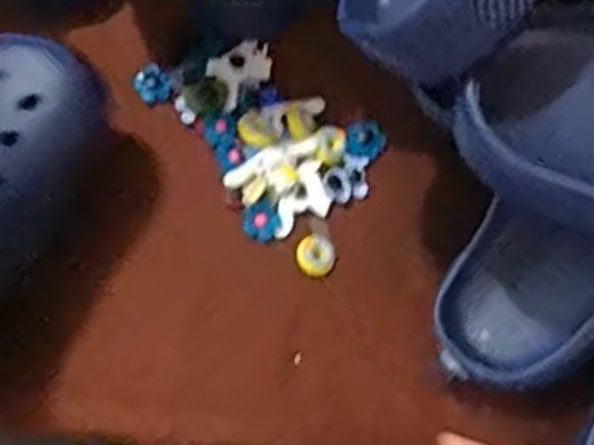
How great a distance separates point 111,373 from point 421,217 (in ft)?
0.715

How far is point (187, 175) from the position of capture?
0.526 meters

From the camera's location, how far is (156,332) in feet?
1.652

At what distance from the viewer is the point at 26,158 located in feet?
1.436

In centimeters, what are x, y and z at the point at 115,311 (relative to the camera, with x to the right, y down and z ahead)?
(-11.3, 5.6, 50.6)

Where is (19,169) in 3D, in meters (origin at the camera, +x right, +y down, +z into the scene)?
(-0.147, -0.028, 0.432)

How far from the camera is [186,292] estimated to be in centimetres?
51.1

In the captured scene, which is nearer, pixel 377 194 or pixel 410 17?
pixel 410 17

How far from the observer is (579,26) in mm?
357

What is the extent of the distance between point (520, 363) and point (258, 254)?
17.6 centimetres

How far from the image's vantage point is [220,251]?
51.6 centimetres

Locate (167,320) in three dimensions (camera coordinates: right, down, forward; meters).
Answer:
(-0.081, 0.062, 0.506)

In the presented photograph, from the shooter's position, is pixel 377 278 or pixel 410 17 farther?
pixel 377 278

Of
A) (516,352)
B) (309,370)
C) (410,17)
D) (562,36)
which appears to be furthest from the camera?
(309,370)

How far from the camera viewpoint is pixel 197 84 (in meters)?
0.545

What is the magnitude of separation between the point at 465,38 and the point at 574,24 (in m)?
0.060

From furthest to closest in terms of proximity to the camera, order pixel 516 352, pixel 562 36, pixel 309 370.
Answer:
pixel 309 370 > pixel 516 352 > pixel 562 36

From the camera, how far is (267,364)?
493 mm

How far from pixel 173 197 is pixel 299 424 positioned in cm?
16.5

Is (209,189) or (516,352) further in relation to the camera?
(209,189)

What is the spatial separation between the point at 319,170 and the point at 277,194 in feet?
0.105

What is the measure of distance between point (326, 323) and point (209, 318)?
0.074 metres

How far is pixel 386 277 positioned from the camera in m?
0.503
